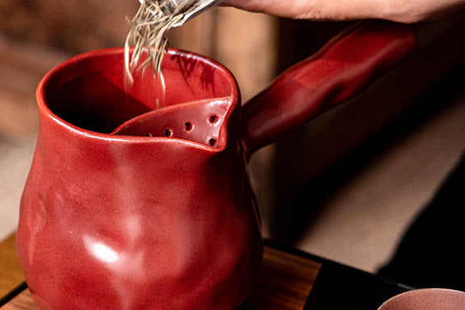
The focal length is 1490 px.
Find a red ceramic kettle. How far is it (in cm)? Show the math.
Location: (164, 186)
Edge pixels: (38, 305), (374, 21)
Size in the image = sqrt((374 - 38)^2 + (305 - 21)^2) = 440 px
Real size: about 18.0 cm
Distance from the camera = focal length * real size / size in the image = 1490 * 18.0 / 440 = 61.0 cm
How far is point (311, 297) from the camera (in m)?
0.665
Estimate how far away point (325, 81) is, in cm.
66.5
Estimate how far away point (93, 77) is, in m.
0.655
